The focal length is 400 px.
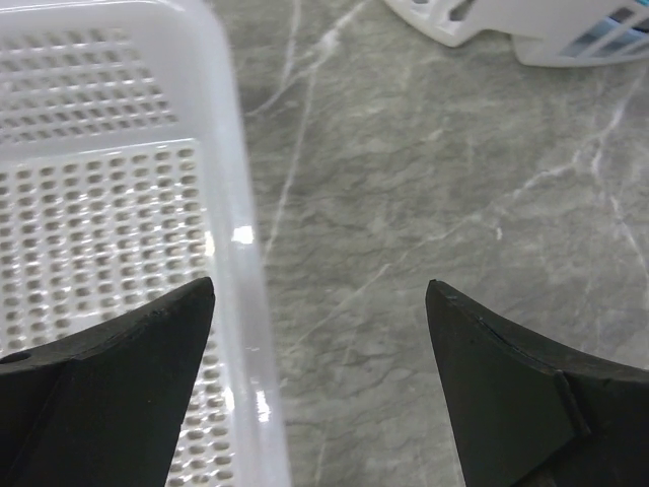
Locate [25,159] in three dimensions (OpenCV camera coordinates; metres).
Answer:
(-0.215, -0.057, 0.276)

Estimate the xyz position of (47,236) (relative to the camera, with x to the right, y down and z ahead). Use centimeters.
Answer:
(-19.7, -0.3, 27.2)

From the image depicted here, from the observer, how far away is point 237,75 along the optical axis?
28.7cm

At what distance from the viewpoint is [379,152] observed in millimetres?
286

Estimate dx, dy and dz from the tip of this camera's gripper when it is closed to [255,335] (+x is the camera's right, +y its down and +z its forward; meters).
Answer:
(-0.029, 0.023, 0.026)

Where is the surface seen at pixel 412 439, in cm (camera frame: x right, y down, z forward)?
(5.5, 13.6, 27.2)

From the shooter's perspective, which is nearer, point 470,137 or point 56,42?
point 56,42

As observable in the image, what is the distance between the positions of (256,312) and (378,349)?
0.419ft

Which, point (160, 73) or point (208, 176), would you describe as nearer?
point (160, 73)

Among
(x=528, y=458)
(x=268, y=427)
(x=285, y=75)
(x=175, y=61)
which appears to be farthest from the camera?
(x=285, y=75)

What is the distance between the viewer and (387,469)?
0.886 ft

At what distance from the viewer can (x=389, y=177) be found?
28.5 centimetres

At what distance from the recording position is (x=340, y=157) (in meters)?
0.285

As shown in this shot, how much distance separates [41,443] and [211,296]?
0.088 m

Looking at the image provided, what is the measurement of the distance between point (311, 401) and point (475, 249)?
0.511ft

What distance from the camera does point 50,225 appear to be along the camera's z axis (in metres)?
0.274

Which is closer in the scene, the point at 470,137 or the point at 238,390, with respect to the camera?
the point at 238,390

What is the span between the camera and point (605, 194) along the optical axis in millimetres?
290

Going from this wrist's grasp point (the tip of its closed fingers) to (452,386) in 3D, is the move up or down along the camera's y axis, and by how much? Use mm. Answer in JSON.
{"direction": "down", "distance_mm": 25}

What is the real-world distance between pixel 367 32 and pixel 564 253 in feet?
0.707

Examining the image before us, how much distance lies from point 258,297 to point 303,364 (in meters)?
0.115

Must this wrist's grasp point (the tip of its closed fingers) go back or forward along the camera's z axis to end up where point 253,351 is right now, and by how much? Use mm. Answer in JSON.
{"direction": "forward", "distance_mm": 25}

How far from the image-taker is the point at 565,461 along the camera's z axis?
0.214 feet

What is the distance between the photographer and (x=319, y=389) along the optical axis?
27.2cm

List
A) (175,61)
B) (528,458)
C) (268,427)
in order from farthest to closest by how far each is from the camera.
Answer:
(175,61) > (268,427) > (528,458)

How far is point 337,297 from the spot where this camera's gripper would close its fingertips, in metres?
0.130

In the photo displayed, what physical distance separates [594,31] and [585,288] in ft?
0.552
